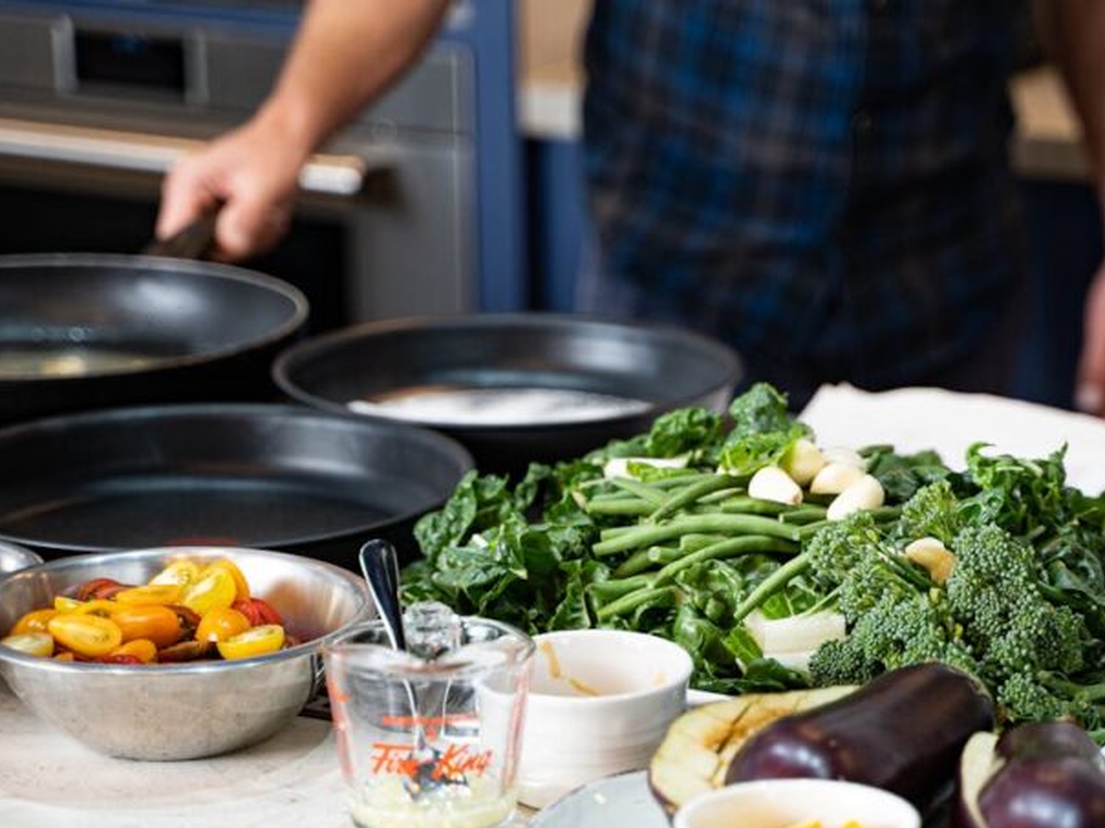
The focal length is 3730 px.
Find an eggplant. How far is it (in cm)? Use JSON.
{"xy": [877, 733], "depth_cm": 165.0}
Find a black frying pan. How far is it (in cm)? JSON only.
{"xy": [194, 477], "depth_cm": 212.9}
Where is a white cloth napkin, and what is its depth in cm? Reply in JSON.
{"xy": [979, 423], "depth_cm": 210.4}
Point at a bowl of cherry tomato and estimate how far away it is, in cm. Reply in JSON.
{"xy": [165, 644], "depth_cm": 183.6}
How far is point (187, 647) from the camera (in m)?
1.828
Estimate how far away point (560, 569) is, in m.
1.913
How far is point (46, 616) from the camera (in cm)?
186.0
